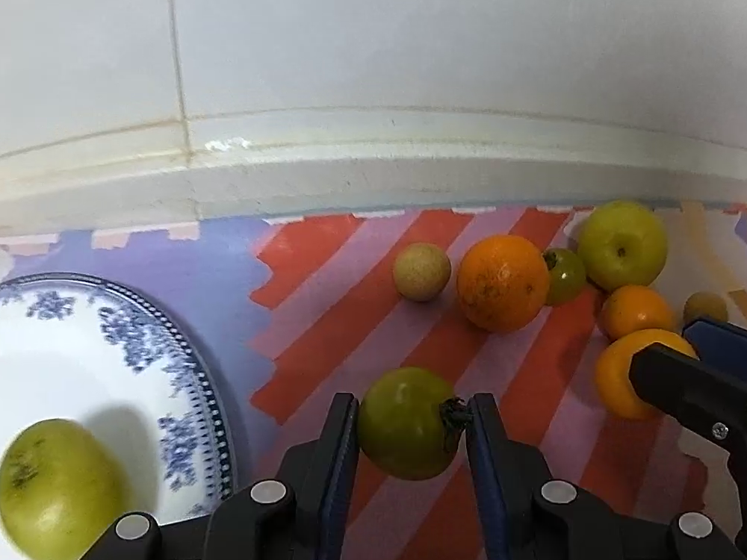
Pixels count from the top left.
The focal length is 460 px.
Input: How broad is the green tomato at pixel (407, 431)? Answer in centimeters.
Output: 2.6 cm
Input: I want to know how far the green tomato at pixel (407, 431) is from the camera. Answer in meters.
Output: 0.102 m
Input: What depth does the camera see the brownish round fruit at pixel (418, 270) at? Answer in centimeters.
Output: 19.9 cm
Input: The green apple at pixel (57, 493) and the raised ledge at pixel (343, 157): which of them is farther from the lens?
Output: the raised ledge
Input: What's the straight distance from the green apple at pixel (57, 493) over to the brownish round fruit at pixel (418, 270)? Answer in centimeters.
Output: 16.2 cm
